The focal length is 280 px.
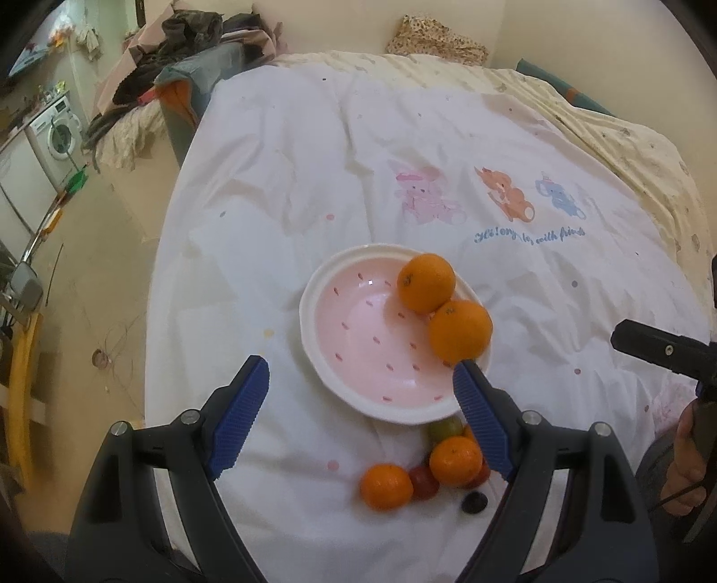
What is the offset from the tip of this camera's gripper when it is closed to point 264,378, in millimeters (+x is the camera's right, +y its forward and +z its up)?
(-40, -24, -3)

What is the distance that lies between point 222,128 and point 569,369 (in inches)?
23.32

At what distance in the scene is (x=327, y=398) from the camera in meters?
0.22

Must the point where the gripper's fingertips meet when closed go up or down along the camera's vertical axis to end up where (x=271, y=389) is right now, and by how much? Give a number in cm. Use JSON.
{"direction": "down", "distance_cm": 4.9}

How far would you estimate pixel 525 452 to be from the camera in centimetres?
5.6

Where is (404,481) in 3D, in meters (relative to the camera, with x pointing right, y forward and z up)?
(0.034, 0.169, -0.146)

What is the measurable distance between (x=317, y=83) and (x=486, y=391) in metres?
0.75

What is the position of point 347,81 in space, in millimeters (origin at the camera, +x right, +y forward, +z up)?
(-36, 592, 555)

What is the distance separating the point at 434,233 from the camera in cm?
35.7

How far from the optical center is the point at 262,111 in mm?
431

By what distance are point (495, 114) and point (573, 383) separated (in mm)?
763

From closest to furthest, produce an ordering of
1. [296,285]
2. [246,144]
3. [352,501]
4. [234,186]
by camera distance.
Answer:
[352,501]
[296,285]
[234,186]
[246,144]

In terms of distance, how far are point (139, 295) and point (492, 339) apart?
1.08 metres

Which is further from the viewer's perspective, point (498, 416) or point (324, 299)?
point (324, 299)

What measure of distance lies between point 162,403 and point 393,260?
0.30 metres

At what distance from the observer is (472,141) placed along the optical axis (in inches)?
19.79

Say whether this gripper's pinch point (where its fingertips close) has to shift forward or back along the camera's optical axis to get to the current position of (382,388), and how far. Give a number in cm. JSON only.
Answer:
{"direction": "forward", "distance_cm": 10.7}

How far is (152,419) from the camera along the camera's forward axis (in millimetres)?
203

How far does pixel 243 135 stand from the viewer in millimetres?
365

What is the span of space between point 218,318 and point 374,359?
0.16 meters

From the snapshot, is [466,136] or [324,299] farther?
[466,136]

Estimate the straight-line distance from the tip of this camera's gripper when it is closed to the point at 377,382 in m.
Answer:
0.12

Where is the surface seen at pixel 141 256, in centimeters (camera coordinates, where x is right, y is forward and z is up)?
(-87.3, 84.3, 12.4)

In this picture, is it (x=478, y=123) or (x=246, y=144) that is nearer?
(x=246, y=144)

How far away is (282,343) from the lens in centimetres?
23.2

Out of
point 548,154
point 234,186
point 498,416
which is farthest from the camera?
point 548,154

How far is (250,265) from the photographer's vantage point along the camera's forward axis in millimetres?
278
